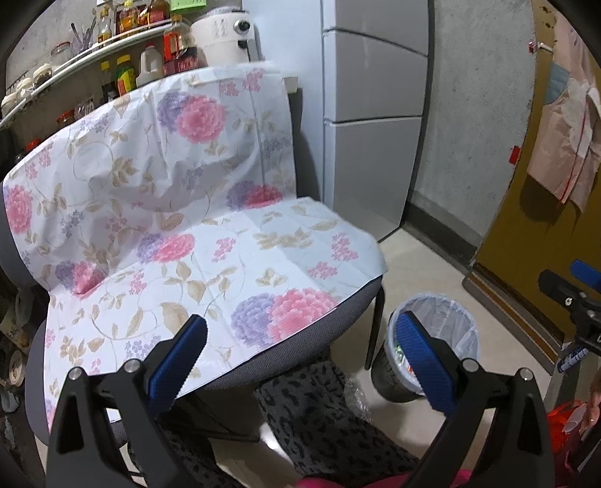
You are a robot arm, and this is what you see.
what is distance of the floral-covered chair at (179,239) to the camera
Round it. Use a full sentence. The photo places the floral-covered chair at (179,239) at a depth of 48 cm.
Tell me if the point at (163,299) is beyond 70 cm from the camera. Answer yes or no. No.
Find which of the point at (204,264) and the point at (358,291) lies farther from the camera. Use a full sentence. Of the point at (204,264) and the point at (358,291), the one farther from the camera is the point at (204,264).
Which of the point at (327,452) or the point at (220,69) is the shorter distance from the camera? Use a full sentence. In this photo, of the point at (327,452) and the point at (220,69), the one closer to the camera is the point at (327,452).
